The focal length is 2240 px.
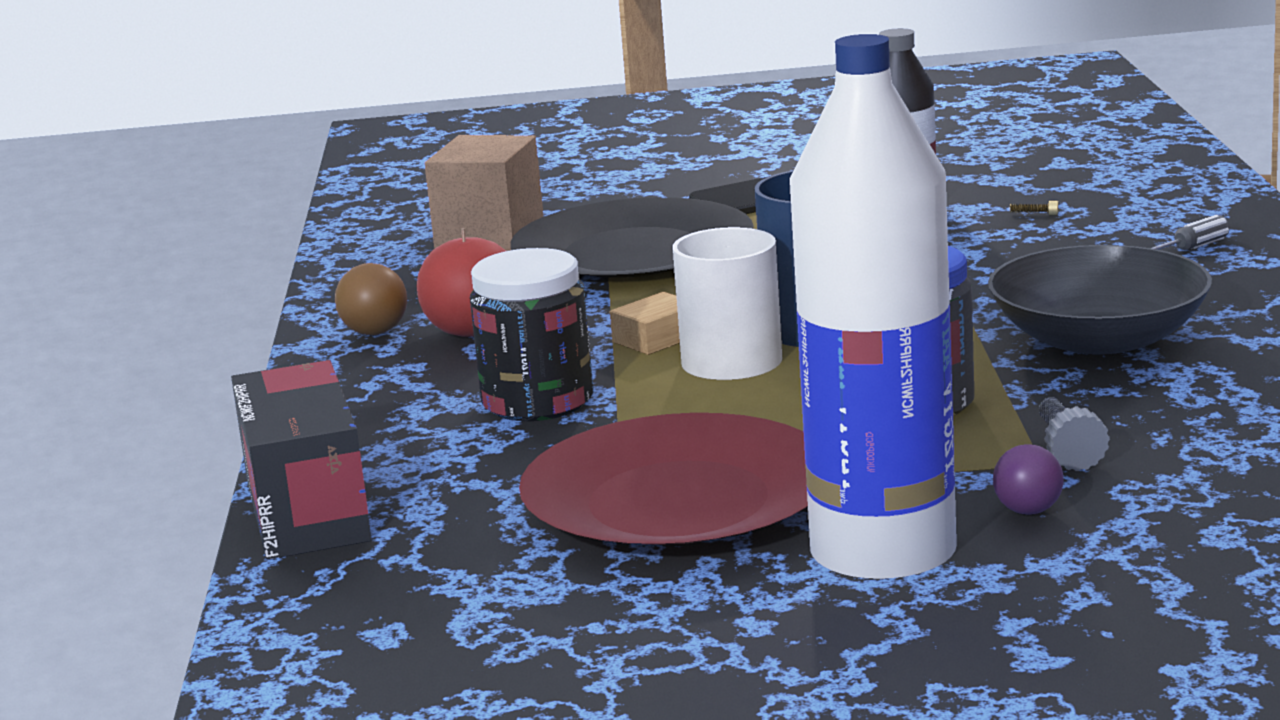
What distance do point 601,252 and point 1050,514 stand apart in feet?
2.071

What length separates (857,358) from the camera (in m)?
1.263

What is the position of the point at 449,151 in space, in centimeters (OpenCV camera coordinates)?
(-16.7, -18.2, 195.4)

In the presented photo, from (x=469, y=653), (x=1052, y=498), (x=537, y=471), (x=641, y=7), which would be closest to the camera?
(x=469, y=653)

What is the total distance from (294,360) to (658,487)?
1.338 ft

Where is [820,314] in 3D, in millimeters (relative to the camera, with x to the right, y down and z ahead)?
(102, -26, 1266)

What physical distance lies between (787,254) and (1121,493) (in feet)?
1.169

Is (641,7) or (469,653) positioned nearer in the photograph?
(469,653)

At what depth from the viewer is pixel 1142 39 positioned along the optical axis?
20.423ft

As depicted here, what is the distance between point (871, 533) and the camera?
1.301 m

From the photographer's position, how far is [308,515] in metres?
1.395

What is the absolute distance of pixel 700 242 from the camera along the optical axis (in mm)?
1653

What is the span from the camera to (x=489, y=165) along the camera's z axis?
6.279 ft

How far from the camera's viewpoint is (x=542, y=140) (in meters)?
2.272

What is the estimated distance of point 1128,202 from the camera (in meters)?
1.935

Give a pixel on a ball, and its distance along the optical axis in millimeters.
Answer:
(1028, 479), 1351 millimeters

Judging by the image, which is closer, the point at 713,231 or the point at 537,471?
the point at 537,471

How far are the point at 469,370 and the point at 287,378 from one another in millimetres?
232
